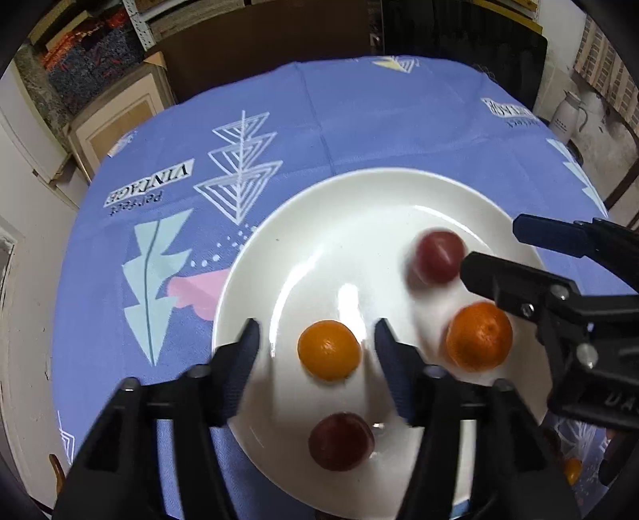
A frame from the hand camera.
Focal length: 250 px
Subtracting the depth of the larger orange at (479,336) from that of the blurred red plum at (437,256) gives 2.5 centimetres.
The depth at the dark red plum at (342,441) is 10.5 centimetres.
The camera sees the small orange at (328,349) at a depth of 13.1 centimetres.
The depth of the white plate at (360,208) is 19.0 centimetres.
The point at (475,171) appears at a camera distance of 21.6 centimetres.
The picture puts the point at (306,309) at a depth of 17.2 centimetres.
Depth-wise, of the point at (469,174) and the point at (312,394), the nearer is the point at (312,394).
